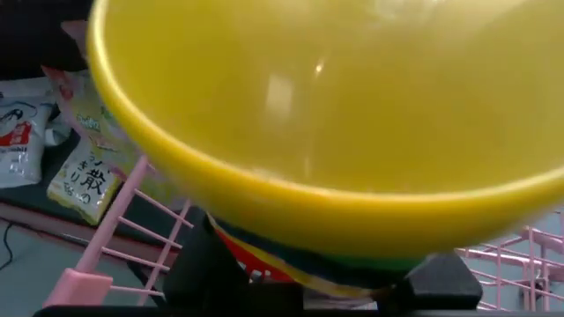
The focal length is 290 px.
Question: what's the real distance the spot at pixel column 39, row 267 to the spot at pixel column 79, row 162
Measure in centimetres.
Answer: 89.5 centimetres

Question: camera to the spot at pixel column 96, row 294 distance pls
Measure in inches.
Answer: 7.0 inches

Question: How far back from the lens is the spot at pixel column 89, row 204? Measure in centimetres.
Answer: 45.2 centimetres

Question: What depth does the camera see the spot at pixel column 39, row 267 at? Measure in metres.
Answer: 1.069 metres

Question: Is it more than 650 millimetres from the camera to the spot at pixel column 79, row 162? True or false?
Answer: False

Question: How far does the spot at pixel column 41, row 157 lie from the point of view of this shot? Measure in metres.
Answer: 0.533 metres

